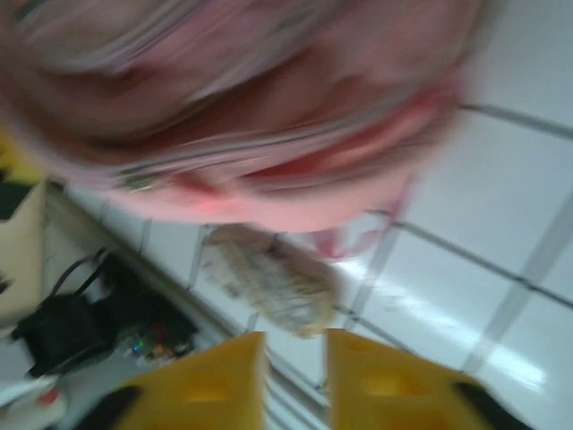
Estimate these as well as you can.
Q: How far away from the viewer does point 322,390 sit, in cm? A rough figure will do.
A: Estimated at 36 centimetres.
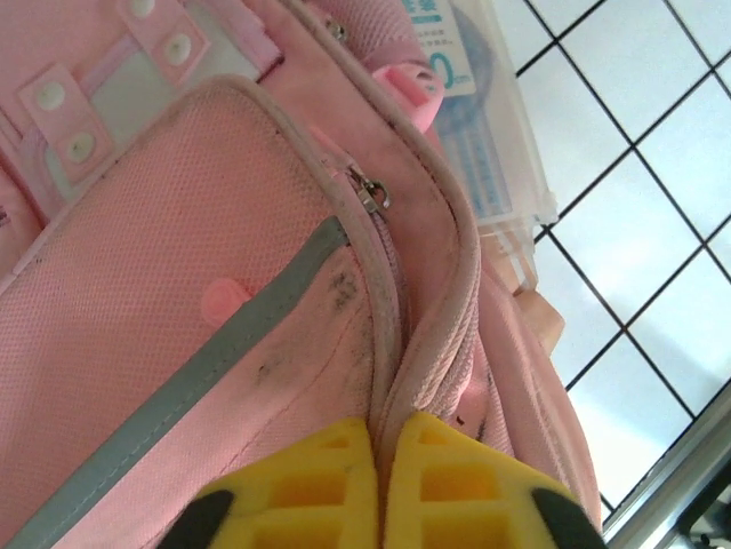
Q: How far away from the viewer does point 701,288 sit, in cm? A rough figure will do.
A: Estimated at 36 centimetres.
